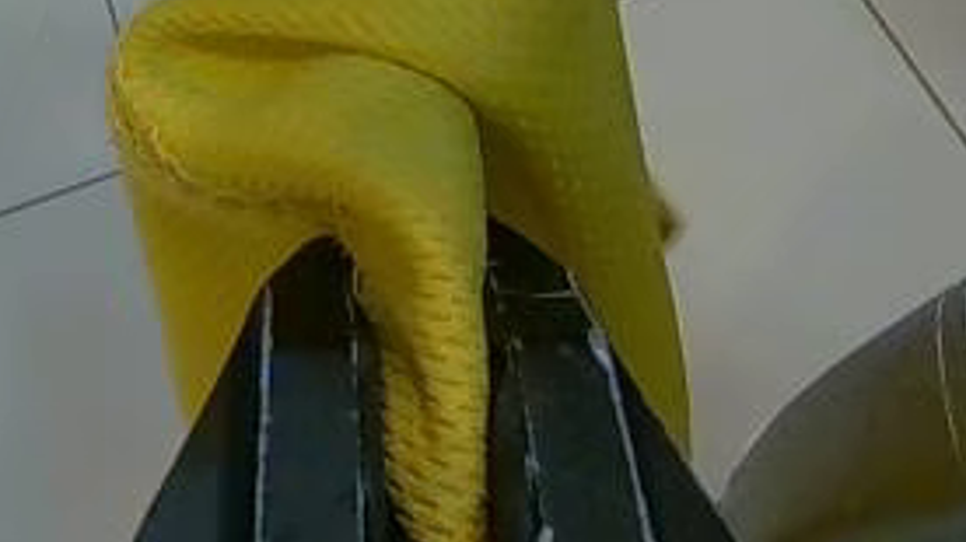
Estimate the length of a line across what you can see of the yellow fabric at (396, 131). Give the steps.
True span ~ 4.2 cm
Edge pixels: (126, 177), (627, 93)
Apparent span = sqrt((627 - 126)**2 + (177 - 93)**2) = 508 px
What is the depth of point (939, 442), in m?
0.401
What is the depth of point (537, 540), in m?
0.069
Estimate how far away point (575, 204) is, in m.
0.114
